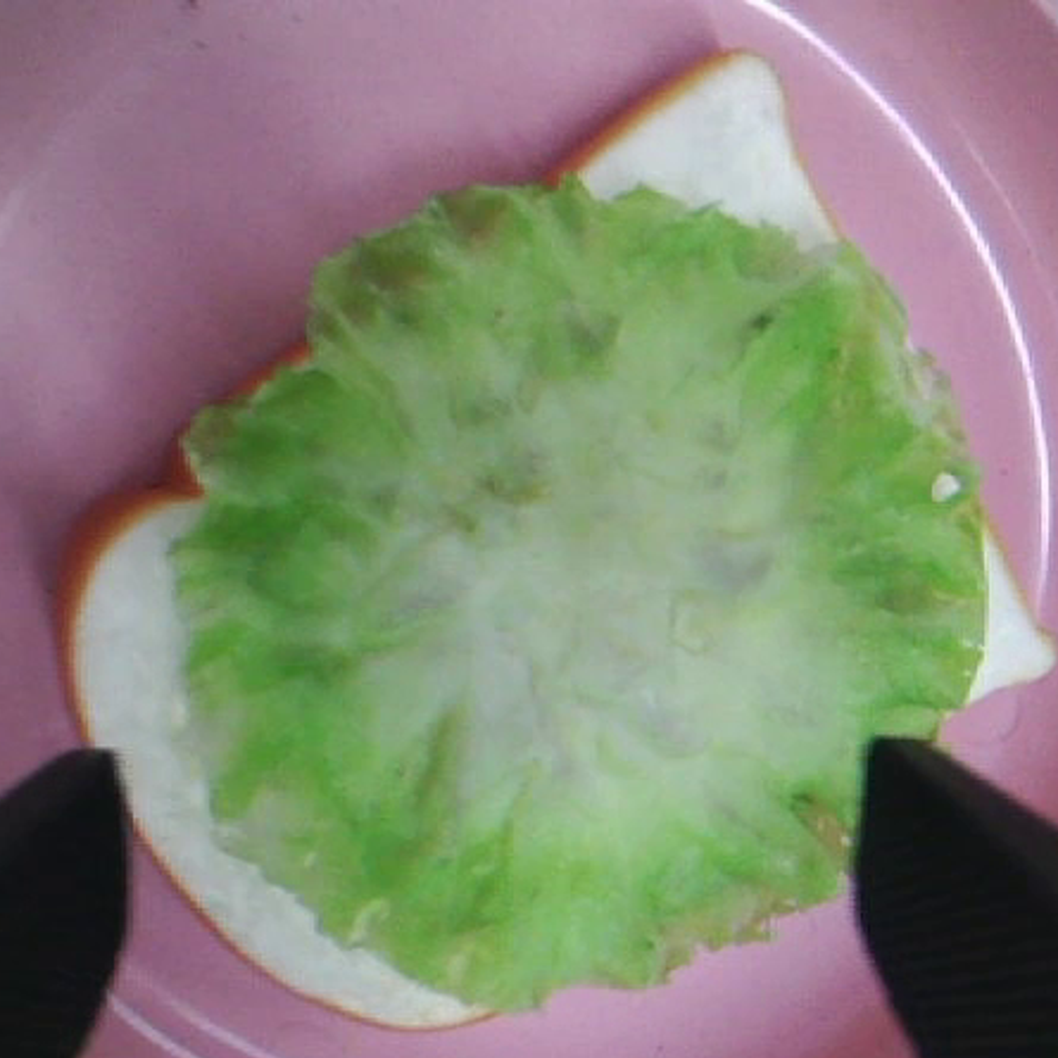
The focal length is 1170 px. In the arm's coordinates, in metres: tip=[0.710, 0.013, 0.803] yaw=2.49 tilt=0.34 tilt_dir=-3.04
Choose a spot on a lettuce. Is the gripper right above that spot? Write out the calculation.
Lettuce: at (571, 569)
Where the gripper would land: (410, 715)
Error right in the picture ≈ 0.023 m
Error up in the picture ≈ 0.020 m
Picture right, in the arm's axes = (cos(yaw), sin(yaw)) = (cos(2.49), sin(2.49)) = (-0.795, 0.606)
Picture up, in the arm's axes = (-sin(yaw), cos(yaw)) = (-0.606, -0.795)
Move = error right × picture right + error up × picture up = 0.023 × (-0.795, 0.606) + 0.020 × (-0.606, -0.795) = (-0.030, -0.002) m
New position = tip + move = (0.710, 0.013) + (-0.030, -0.002) = (0.680, 0.011) m
Distance to move = √((-0.030)² + (-0.002)²) = 0.030 m
Lined up (within 0.02 m)? 0.030 ≥ 0.02, so no
